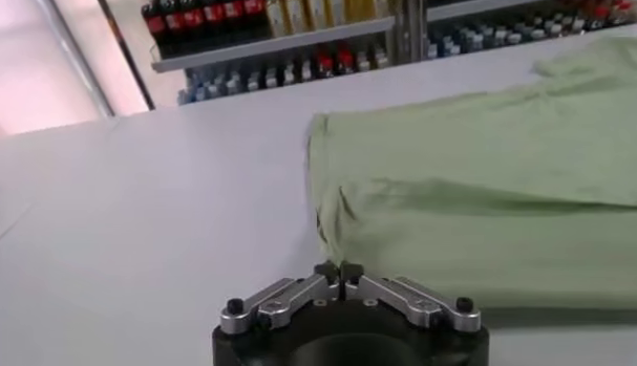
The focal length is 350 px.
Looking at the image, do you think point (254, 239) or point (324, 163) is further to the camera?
point (324, 163)

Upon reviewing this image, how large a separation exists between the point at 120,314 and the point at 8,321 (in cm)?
10.5

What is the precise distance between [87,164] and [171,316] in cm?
35.7

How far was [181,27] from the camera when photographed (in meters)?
1.202

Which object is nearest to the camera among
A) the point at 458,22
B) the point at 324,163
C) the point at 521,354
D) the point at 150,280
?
the point at 521,354

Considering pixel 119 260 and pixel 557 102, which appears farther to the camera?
pixel 557 102

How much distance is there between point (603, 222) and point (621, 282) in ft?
0.179

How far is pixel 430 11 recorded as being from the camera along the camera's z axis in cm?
116.7

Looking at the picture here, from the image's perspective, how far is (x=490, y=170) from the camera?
0.335 meters

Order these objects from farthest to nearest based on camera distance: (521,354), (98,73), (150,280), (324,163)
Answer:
(98,73) > (324,163) > (150,280) > (521,354)

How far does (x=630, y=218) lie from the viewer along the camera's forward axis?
262 millimetres

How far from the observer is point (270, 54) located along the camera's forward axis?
1482 mm

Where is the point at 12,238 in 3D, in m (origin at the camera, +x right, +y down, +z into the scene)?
(-0.351, 0.064, 0.391)

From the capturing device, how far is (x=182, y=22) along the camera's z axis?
1.190 m

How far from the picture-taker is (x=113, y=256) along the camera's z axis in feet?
1.104

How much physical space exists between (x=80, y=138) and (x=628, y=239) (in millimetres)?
736

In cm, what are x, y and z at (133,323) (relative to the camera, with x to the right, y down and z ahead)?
(-14.6, 11.1, 27.0)

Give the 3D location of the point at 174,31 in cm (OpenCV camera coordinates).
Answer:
(-50.6, -53.1, 121.1)

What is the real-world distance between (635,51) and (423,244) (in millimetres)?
471

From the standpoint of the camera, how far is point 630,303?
215 millimetres

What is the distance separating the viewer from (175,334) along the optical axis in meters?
0.255

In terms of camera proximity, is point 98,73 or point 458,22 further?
point 98,73

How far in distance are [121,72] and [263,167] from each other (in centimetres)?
188.3
